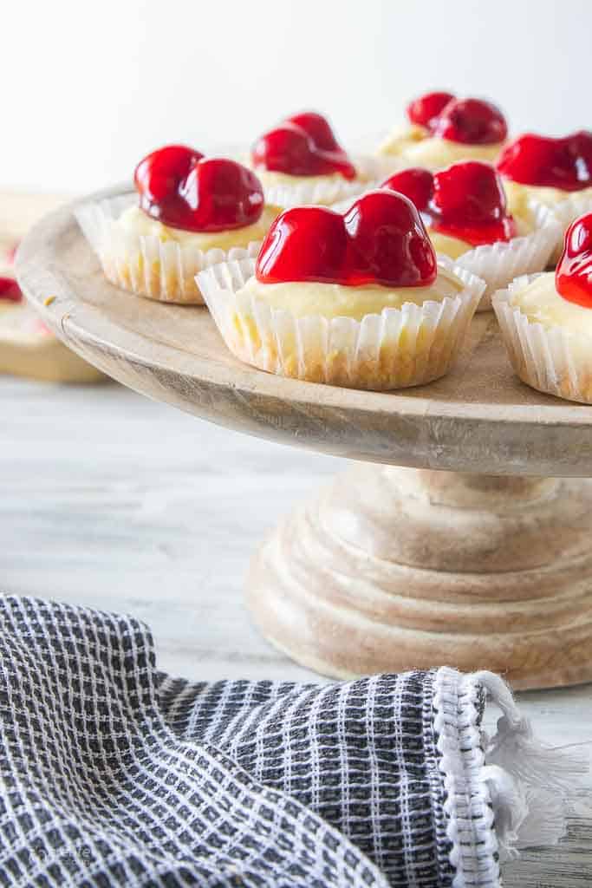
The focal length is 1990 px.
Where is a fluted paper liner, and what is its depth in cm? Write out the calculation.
Position in the image: (341, 339)
Edges: (217, 323), (458, 344)
Apparent size = sqrt((458 - 217)^2 + (344 - 323)^2) = 242 px
Real size ≈ 5.9 cm
Depth = focal length * real size / apparent size = 1990 * 5.9 / 242 = 48.5 cm
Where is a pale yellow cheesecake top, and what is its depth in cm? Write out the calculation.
Position in the image: (347, 297)
Edges: (237, 297), (463, 288)
Apparent size = sqrt((463 - 237)^2 + (297 - 288)^2) = 226 px
Real size ≈ 5.5 cm
Depth = focal length * real size / apparent size = 1990 * 5.5 / 226 = 48.4 cm
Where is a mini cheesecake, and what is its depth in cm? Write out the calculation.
Position in the image: (345, 297)
Edges: (204, 297), (478, 299)
Apparent size = sqrt((478 - 204)^2 + (299 - 297)^2) = 274 px
Real size ≈ 6.7 cm
Depth = focal length * real size / apparent size = 1990 * 6.7 / 274 = 48.7 cm
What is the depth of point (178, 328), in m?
0.53
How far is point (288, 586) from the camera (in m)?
0.53
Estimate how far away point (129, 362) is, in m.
0.47
